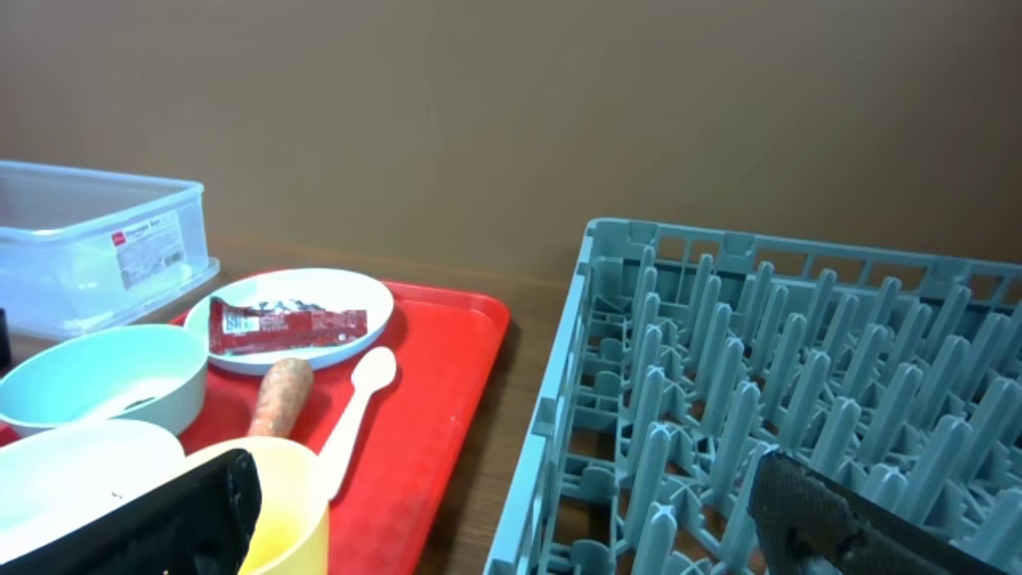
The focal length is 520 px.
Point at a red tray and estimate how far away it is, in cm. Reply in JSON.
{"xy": [449, 325], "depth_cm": 51.9}
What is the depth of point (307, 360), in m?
0.418
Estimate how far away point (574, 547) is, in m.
0.272
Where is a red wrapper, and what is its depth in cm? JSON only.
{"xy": [249, 329], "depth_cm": 43.7}
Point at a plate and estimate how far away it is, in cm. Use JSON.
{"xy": [342, 289], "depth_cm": 55.7}
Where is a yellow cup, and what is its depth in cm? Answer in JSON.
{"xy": [293, 550], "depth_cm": 19.4}
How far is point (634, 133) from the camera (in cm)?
55.4
